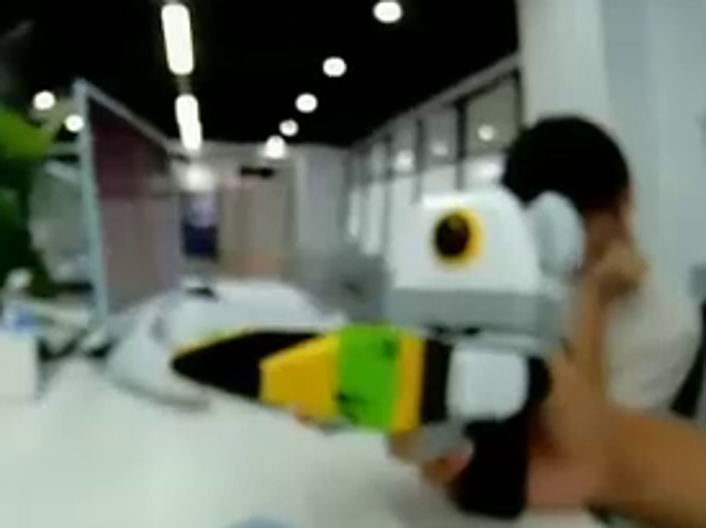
Is the separation between pixel x=121, y=462 and the camera under 0.46 m? Write 1 for yes and 0 for no. 1
Report the depth value at pixel x=83, y=372. 0.417 m.
If I'm looking through this camera, how far away is pixel x=275, y=393? 0.137 m.
Quick one: pixel x=417, y=401 or pixel x=234, y=490, which is farther out from the camera? Pixel x=234, y=490.
From the camera, how far is pixel x=75, y=362? 0.452 m.
Distance of pixel x=666, y=526 from the lens? 0.246 m.
how far pixel x=275, y=393 from pixel x=75, y=362 0.395 m.
